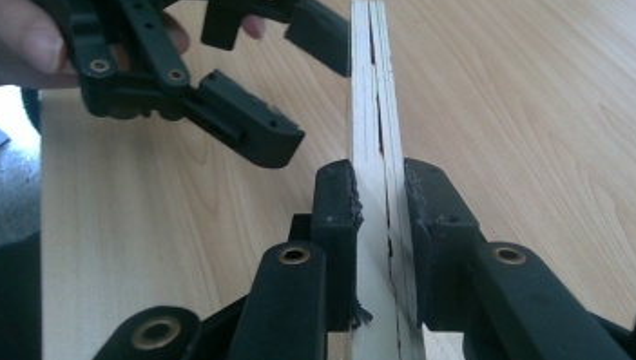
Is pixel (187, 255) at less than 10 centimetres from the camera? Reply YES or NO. NO.
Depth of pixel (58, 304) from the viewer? Maybe 22.2 centimetres.
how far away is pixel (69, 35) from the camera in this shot Roughly 14.1 centimetres from the viewpoint.
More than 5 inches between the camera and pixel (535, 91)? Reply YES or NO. YES.
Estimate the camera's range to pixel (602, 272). The camera is 21.5 centimetres from pixel (602, 272).
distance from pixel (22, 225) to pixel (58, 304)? Straight line: 91.8 centimetres.
